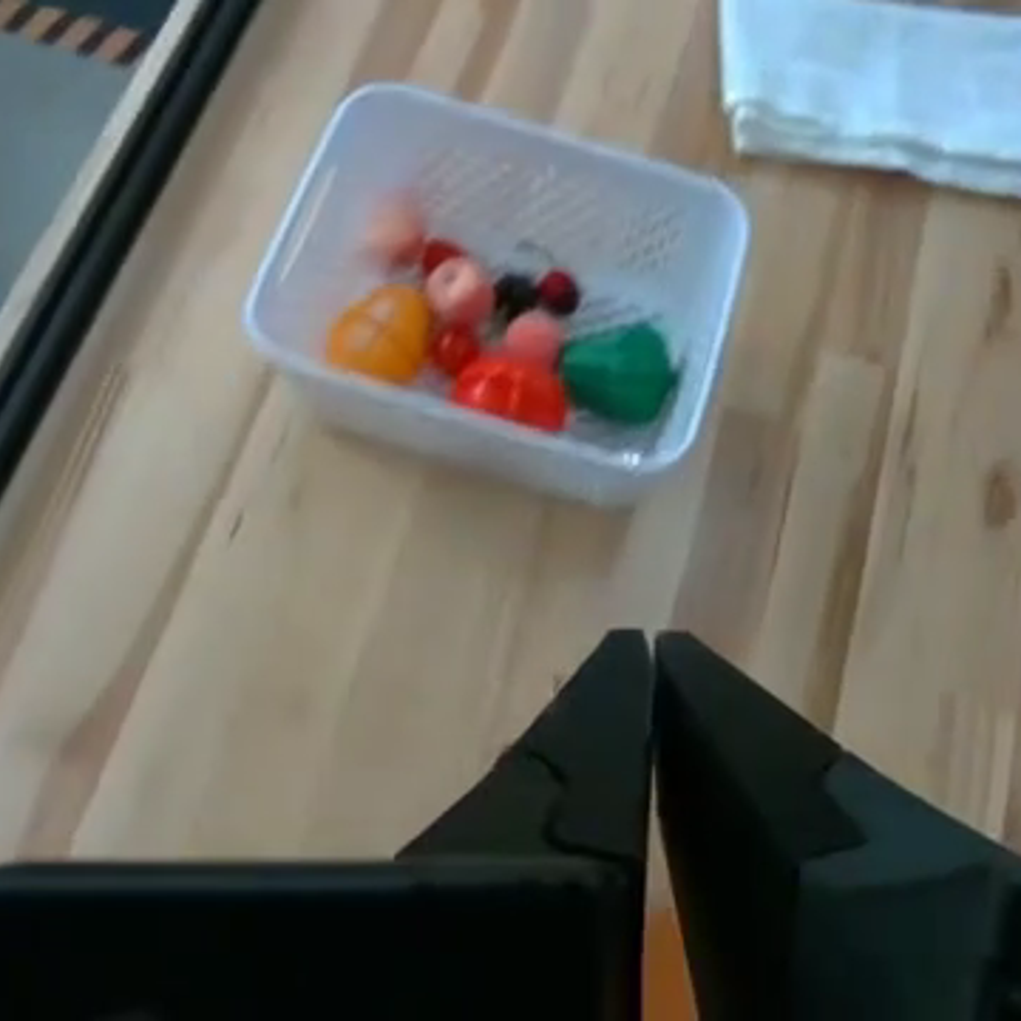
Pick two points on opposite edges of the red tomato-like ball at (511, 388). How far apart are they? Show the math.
Real span ~ 5.0 cm
Endpoints: (463, 373), (566, 406)
Span in pixels = sqrt((566 - 463)**2 + (406 - 373)**2) = 108 px
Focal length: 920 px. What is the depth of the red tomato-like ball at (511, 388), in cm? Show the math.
Depth = focal length * real span / span in pixels = 920 * 5.0 / 108 = 42.6 cm
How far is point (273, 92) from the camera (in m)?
0.512
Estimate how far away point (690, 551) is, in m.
0.453
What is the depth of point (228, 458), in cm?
44.4
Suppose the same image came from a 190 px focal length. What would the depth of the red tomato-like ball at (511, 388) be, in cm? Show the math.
Depth = focal length * real span / span in pixels = 190 * 5.0 / 108 = 8.8 cm
